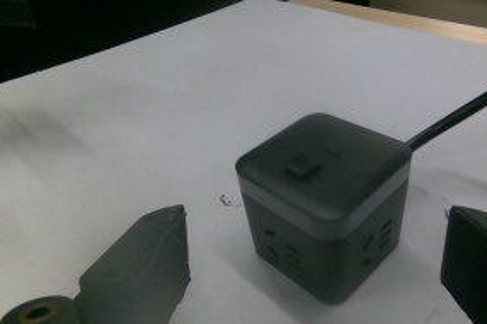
Q1. Work out how far the black cube power strip at x=324, y=174 is from the camera's viewpoint. Measure in cm. Just the number.
A1. 14.9

Q2. To grasp the black cube power strip at x=324, y=174, what opening width is needed? Measure in cm. Just the number.
A2. 8.2

